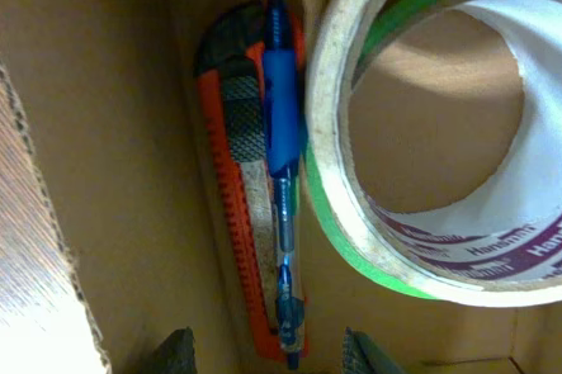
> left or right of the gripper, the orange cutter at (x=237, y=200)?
Confirmed: left.
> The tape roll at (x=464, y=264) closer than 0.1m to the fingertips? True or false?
True
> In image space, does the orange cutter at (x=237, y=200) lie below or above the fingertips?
The orange cutter at (x=237, y=200) appears above the fingertips in the picture.
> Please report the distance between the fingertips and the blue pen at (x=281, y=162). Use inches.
It's 2.5in.
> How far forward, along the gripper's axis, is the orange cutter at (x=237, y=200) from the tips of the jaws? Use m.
0.066m forward.
